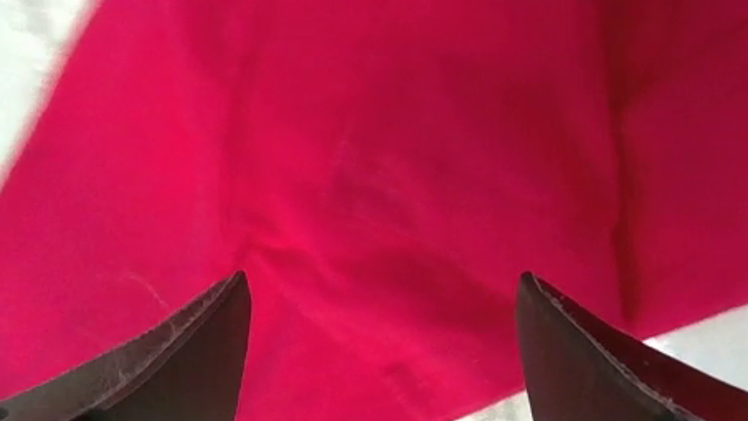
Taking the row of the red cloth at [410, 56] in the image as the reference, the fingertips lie below it.
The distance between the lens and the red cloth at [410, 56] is 19 cm.
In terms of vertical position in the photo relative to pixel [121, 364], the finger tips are further up.
